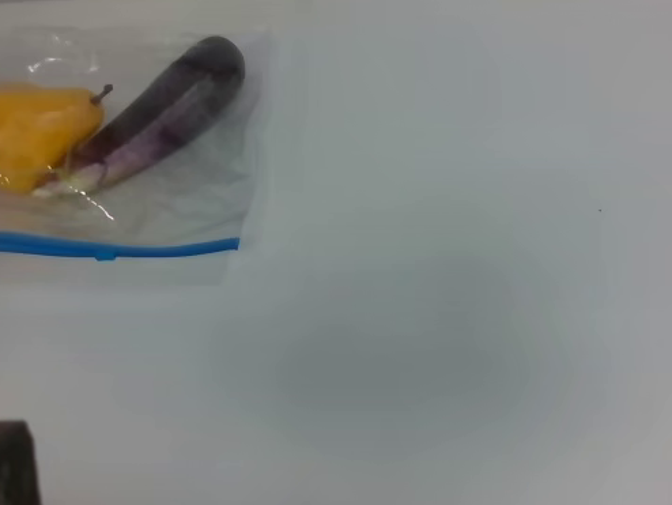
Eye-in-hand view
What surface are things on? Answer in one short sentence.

They are on a plain, whitish surface.

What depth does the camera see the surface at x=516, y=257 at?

19 inches

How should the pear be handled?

Gently, to avoid bruising it.

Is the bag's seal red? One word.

Blue

